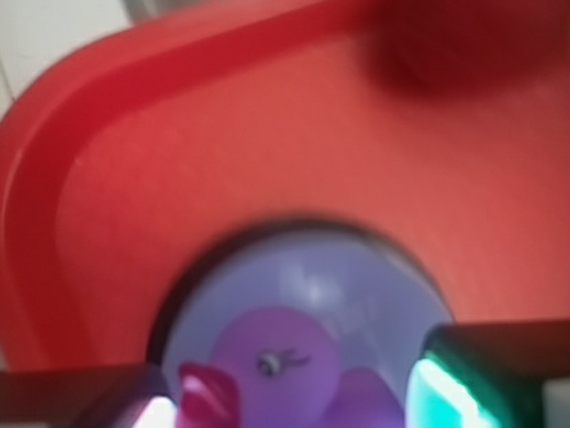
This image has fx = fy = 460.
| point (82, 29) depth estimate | 15cm. |
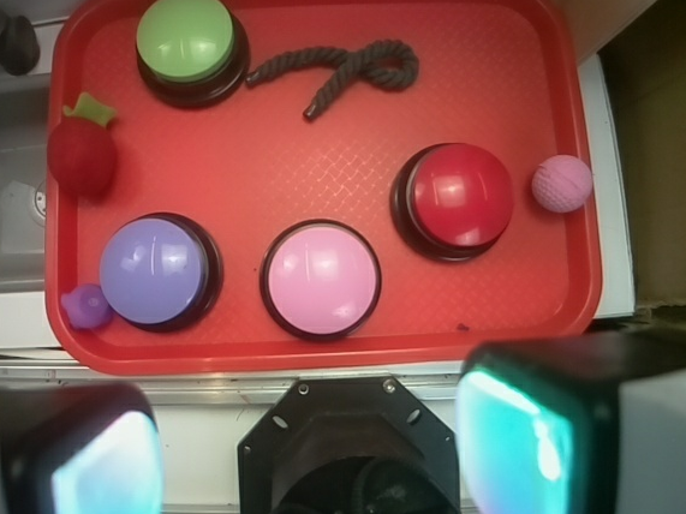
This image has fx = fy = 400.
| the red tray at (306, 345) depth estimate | 29cm. |
